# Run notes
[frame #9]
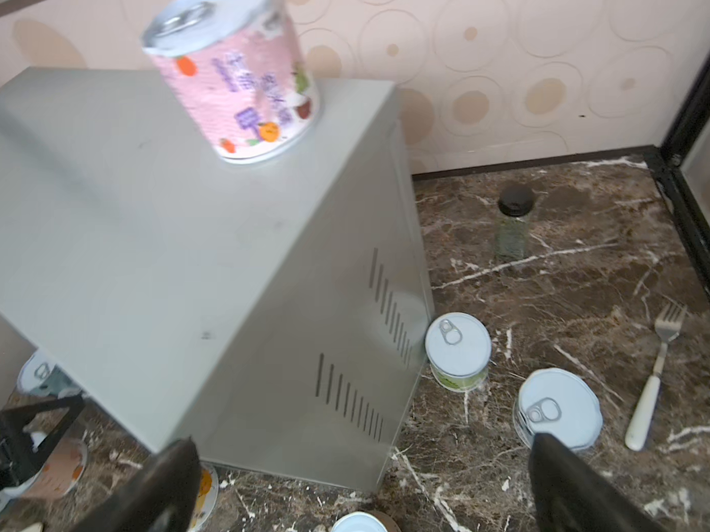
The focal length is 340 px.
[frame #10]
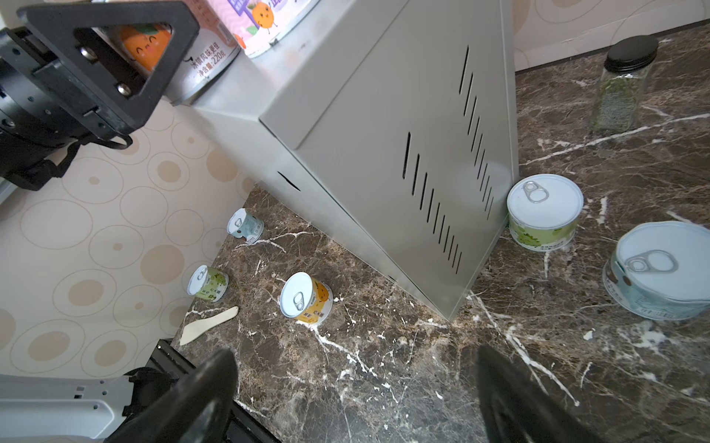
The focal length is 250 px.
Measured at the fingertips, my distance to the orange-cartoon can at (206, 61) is 8.0 inches.
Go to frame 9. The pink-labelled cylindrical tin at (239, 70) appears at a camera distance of 6.3 inches.
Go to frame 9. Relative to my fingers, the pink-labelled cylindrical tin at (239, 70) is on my left.
